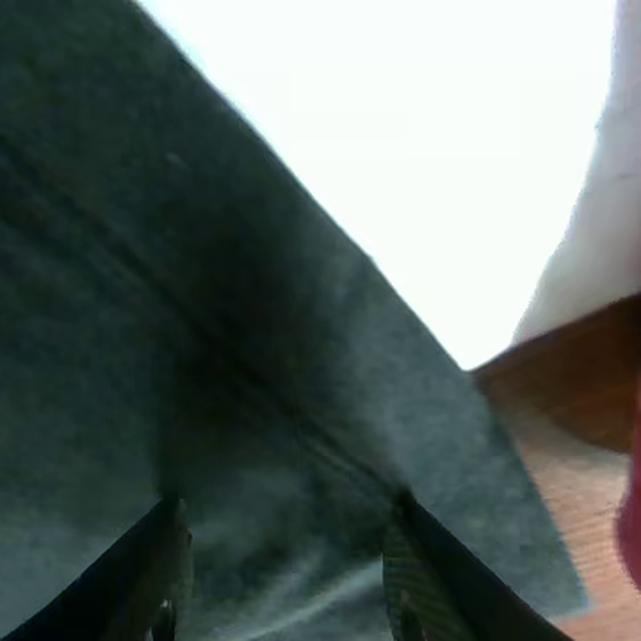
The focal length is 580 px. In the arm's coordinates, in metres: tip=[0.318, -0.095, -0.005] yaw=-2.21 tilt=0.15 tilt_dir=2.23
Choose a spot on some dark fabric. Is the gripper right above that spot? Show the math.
Dark fabric: at (64, 323)
Spot straight below the gripper: (285, 529)
Error right in the image ≈ -0.030 m
Error up in the image ≈ 0.037 m
Image right, in the arm's axes = (cos(yaw), sin(yaw)) = (cos(-2.21), sin(-2.21)) = (-0.597, -0.803)
Image up, in the arm's axes = (-sin(yaw), cos(yaw)) = (0.803, -0.597)
Move = error right · image right + error up · image up = -0.030 · (-0.597, -0.803) + 0.037 · (0.803, -0.597) = (0.048, 0.002) m
Goal = tip + move = (0.318, -0.095) + (0.048, 0.002) = (0.366, -0.093) m
Length of the move = √(0.048² + 0.002²) = 0.048 m
Lined up (within 0.02 m)? 0.048 ≥ 0.02, so no
